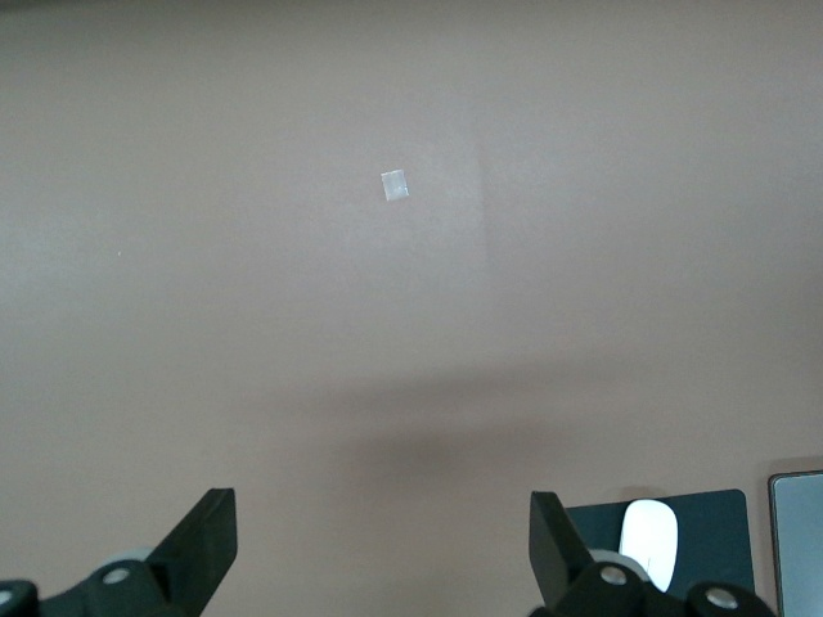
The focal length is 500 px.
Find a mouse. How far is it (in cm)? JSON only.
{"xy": [650, 521], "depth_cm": 52.9}
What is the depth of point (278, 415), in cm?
56.6
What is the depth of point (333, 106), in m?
0.528
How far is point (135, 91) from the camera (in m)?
0.539
